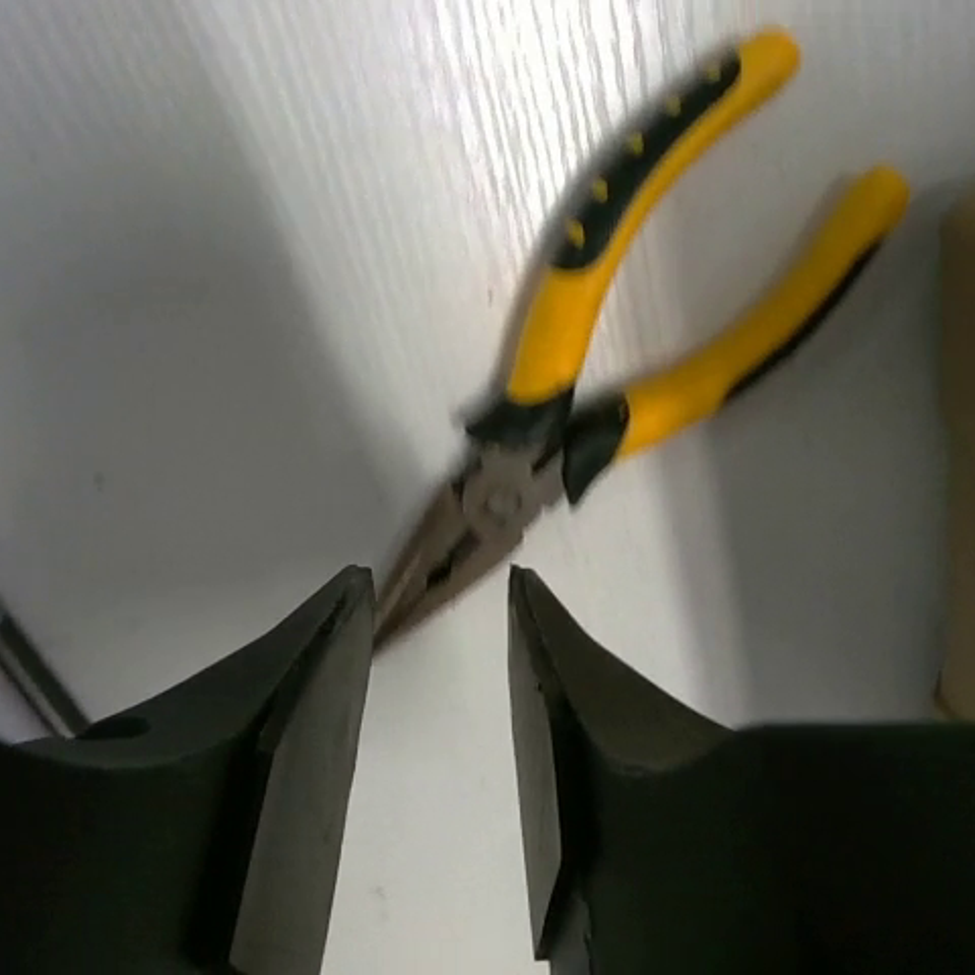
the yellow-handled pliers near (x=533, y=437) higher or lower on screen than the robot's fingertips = higher
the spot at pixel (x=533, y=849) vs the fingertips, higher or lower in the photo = lower
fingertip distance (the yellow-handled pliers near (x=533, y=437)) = 4cm
